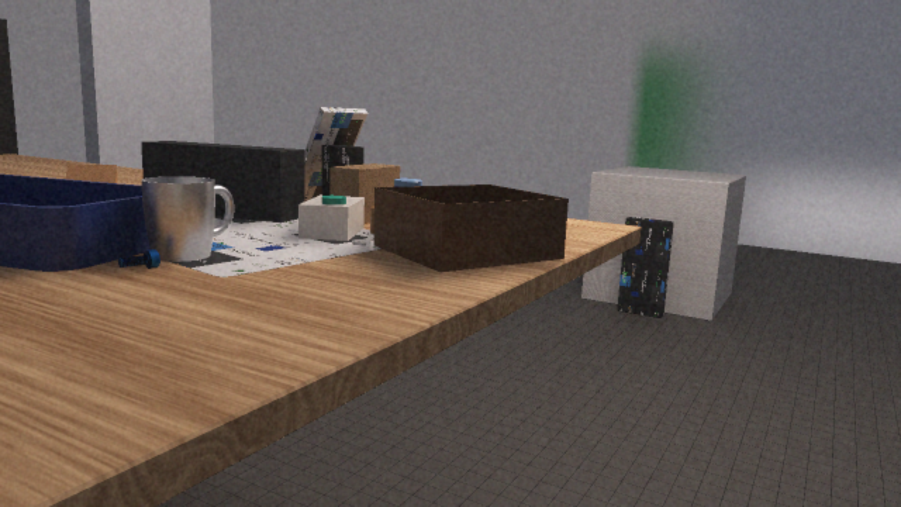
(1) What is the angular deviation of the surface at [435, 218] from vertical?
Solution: about 0 degrees
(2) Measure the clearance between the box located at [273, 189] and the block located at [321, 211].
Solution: about 0.057 m
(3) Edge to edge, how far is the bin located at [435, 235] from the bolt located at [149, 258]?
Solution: about 0.253 m
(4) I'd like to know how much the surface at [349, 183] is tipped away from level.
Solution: about 90 degrees
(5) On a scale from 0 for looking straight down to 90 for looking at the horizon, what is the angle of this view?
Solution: about 78 degrees
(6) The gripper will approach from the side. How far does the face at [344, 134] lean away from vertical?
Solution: about 34 degrees
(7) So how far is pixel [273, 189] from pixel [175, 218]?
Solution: about 0.280 m
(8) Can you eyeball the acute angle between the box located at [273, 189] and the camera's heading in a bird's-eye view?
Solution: about 70 degrees
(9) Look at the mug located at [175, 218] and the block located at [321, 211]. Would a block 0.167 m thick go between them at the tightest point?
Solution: no
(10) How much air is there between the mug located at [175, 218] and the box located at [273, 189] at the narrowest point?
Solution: about 0.173 m
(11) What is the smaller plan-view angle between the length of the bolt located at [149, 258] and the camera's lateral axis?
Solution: about 47 degrees
